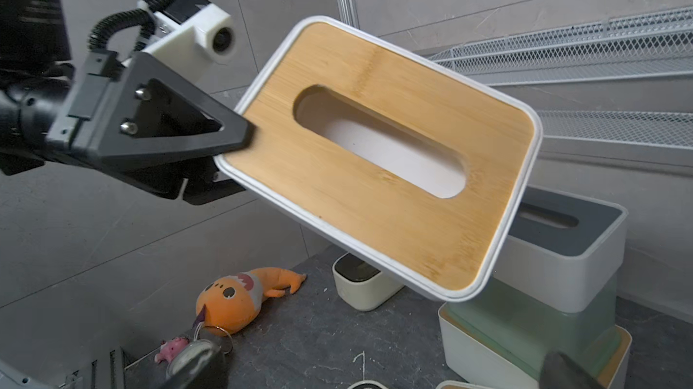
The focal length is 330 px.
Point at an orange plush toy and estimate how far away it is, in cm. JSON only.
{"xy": [231, 299], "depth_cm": 61.9}
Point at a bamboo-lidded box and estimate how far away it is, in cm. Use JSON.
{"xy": [392, 152], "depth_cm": 21.0}
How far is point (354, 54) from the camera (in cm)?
21.4
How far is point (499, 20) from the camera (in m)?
0.608
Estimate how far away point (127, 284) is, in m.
0.668
